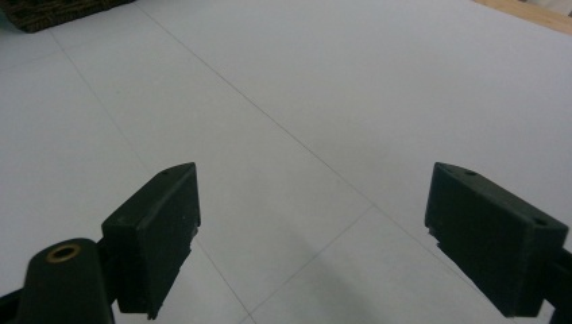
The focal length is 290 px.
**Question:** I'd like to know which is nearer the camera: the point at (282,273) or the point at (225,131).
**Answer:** The point at (282,273).

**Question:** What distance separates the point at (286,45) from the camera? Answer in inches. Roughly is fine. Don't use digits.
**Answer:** Eleven inches.

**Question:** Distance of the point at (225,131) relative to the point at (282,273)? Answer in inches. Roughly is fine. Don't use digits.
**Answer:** Four inches.

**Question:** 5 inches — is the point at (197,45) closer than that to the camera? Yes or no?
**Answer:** No.

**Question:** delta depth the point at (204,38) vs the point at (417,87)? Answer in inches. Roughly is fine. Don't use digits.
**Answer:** Two inches.

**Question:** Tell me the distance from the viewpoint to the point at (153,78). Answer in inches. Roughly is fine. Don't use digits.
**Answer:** Ten inches.

